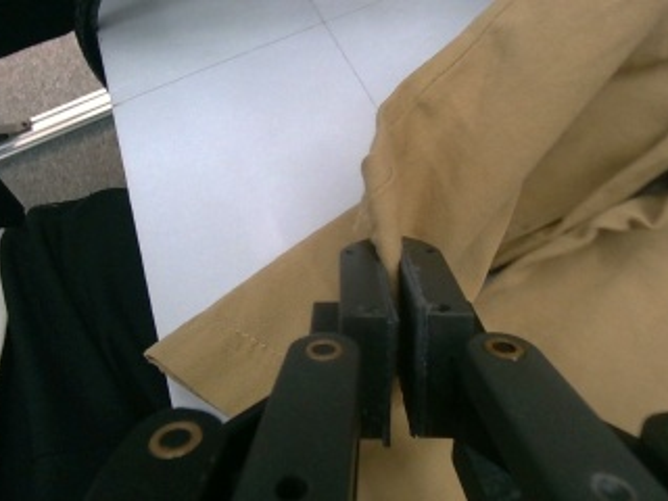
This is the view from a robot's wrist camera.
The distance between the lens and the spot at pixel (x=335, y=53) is 21 centimeters.
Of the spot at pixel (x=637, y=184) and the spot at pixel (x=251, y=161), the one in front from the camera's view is the spot at pixel (x=637, y=184).
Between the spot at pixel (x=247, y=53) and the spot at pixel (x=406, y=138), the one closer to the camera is the spot at pixel (x=406, y=138).
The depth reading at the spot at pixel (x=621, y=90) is 17 centimeters.
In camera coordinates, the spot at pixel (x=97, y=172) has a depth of 104 centimeters.
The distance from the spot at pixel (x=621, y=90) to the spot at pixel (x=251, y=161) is 14 centimeters.
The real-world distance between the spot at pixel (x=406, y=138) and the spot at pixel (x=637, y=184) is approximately 9 centimeters.
